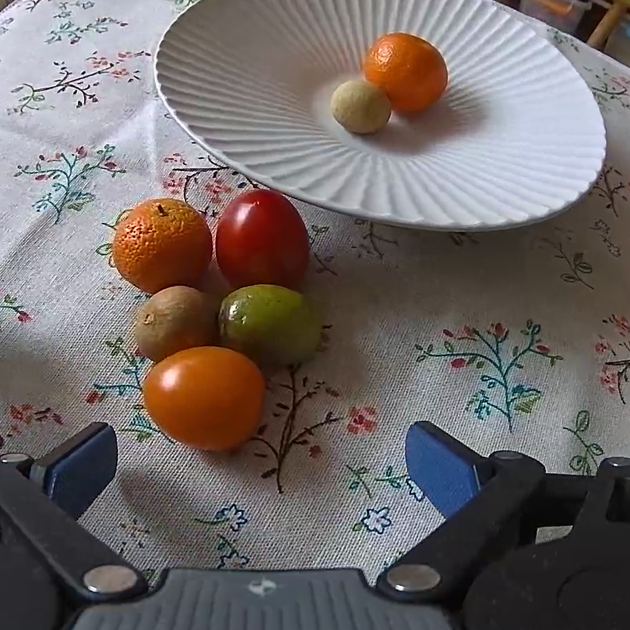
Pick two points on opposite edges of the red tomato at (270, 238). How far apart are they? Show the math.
True span ~ 3.3 cm
Endpoints: (214, 238), (309, 239)
Apparent span = sqrt((309 - 214)**2 + (239 - 238)**2) = 95 px
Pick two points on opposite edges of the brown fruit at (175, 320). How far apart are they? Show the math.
True span ~ 2.9 cm
Endpoints: (134, 333), (219, 308)
Apparent span = sqrt((219 - 134)**2 + (333 - 308)**2) = 89 px
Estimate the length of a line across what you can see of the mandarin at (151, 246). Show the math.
True span ~ 3.5 cm
Endpoints: (111, 249), (212, 242)
Apparent span = sqrt((212 - 111)**2 + (249 - 242)**2) = 101 px
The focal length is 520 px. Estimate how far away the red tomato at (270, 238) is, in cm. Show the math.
Distance from the camera = focal length * true span / apparent span = 520 * 3.3 / 95 = 18.1 cm
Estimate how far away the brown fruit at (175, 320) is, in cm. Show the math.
Distance from the camera = focal length * true span / apparent span = 520 * 2.9 / 89 = 16.9 cm
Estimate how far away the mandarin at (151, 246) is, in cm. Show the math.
Distance from the camera = focal length * true span / apparent span = 520 * 3.5 / 101 = 18.0 cm
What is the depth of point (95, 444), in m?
0.115
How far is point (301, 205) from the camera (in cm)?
21.2
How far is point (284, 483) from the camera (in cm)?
15.5
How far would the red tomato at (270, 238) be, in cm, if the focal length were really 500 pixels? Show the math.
Distance from the camera = focal length * true span / apparent span = 500 * 3.3 / 95 = 17.4 cm
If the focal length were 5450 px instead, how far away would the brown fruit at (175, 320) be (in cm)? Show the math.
Distance from the camera = focal length * true span / apparent span = 5450 * 2.9 / 89 = 177.6 cm
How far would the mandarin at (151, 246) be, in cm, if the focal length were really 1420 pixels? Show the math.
Distance from the camera = focal length * true span / apparent span = 1420 * 3.5 / 101 = 49.2 cm
